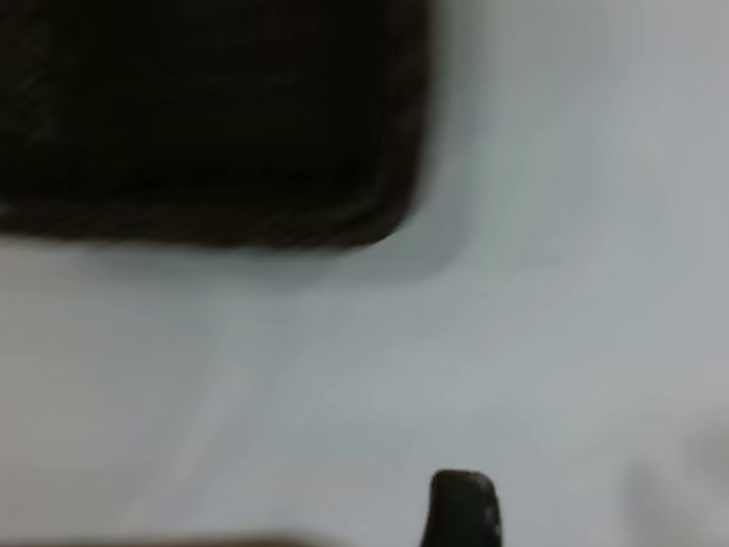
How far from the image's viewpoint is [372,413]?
435 millimetres

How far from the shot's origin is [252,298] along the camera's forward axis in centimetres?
45.7

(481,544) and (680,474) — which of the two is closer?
(481,544)

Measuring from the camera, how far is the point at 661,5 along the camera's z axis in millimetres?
419

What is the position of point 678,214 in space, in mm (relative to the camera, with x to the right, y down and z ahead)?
(123, -23, 405)

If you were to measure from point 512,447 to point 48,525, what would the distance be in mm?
219

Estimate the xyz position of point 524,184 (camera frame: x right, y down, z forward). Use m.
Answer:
(0.066, -0.037, 0.425)

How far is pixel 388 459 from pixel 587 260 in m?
0.116

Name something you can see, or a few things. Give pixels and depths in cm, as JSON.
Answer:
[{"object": "dark basket", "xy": [184, 33], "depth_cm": 46.6}]

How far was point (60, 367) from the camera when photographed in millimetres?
485

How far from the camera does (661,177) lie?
0.409 meters

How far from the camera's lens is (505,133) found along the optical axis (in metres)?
0.430

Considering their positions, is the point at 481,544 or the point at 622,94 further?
the point at 622,94

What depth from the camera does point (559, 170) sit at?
1.383 ft

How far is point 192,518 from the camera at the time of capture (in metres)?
0.457

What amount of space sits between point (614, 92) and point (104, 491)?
0.284 m

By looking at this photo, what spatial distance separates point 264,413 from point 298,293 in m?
0.055
